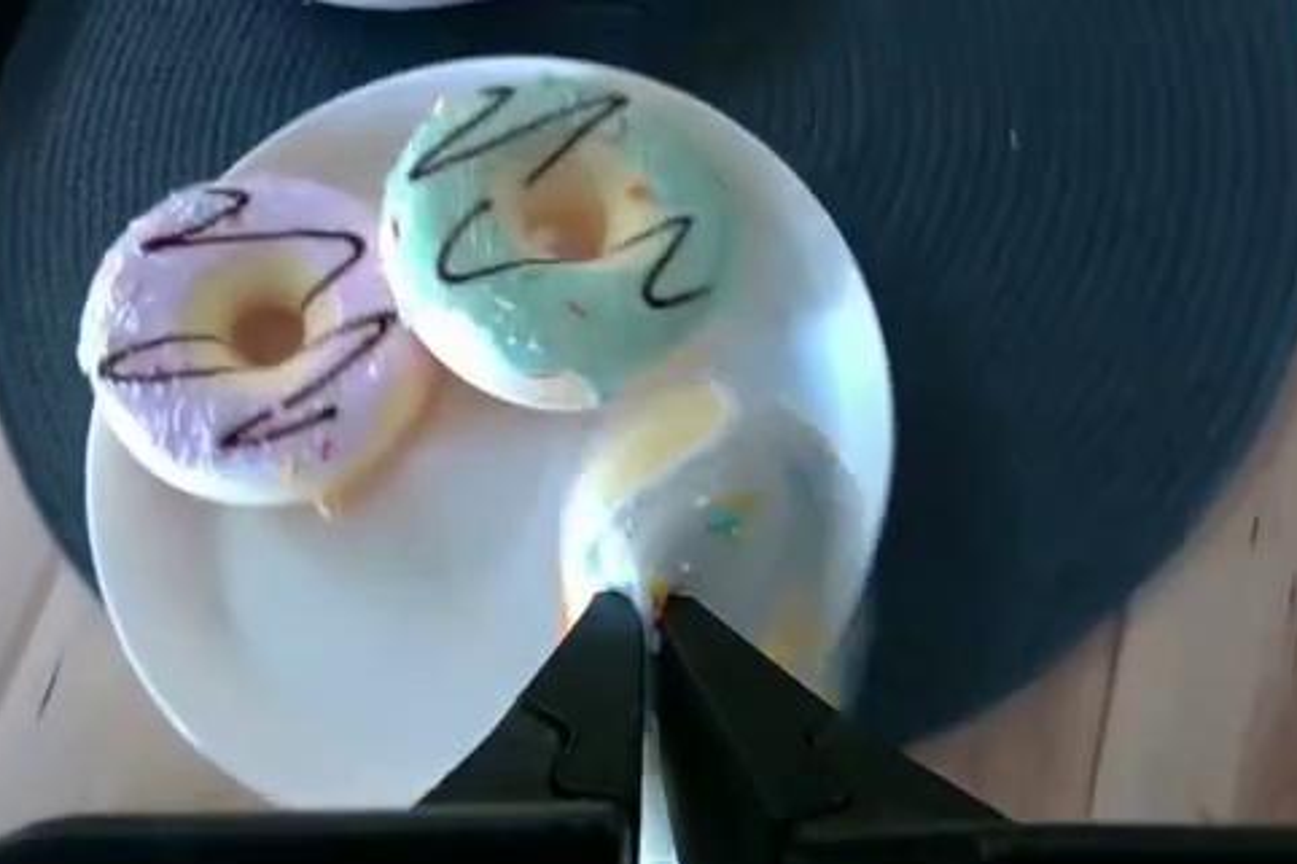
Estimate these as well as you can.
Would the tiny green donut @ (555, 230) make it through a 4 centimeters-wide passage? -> No.
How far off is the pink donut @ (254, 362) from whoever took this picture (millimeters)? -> 201 millimeters.
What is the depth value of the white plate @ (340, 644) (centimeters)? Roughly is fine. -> 22 centimeters.
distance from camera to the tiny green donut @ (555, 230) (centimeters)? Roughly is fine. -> 19 centimeters.
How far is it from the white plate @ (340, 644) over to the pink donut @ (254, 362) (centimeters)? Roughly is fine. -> 7 centimeters.
